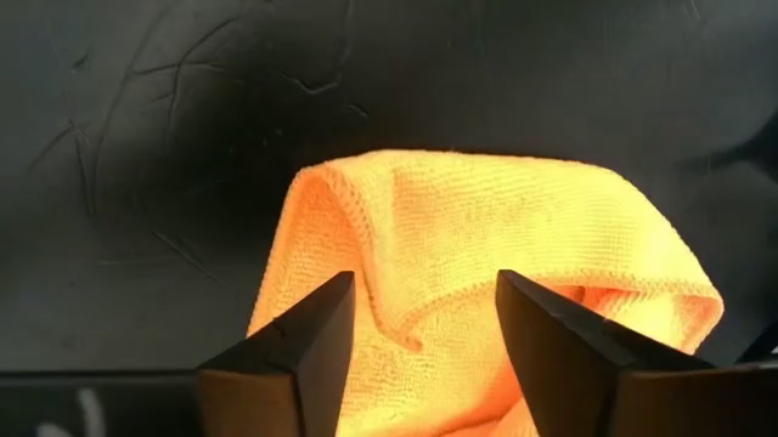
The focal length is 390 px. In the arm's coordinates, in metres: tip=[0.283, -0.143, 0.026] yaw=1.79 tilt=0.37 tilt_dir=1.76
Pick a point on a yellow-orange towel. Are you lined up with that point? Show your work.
Yellow-orange towel: at (422, 219)
Where the gripper would land: (420, 281)
Offset right in the image: about 0.002 m
Offset up in the image: about 0.018 m
Image right, in the arm's axes = (cos(yaw), sin(yaw)) = (cos(1.79), sin(1.79)) = (-0.217, 0.976)
Image up, in the arm's axes = (-sin(yaw), cos(yaw)) = (-0.976, -0.217)
Move = offset right * image right + offset up * image up = 0.002 * (-0.217, 0.976) + 0.018 * (-0.976, -0.217) = (-0.018, -0.002) m
Target = tip + move = (0.283, -0.143) + (-0.018, -0.002) = (0.265, -0.145) m
Length of the move = sqrt((-0.018)^2 + (-0.002)^2) = 0.018 m
Lined up (within 0.02 m)? 0.018 < 0.02, so yes
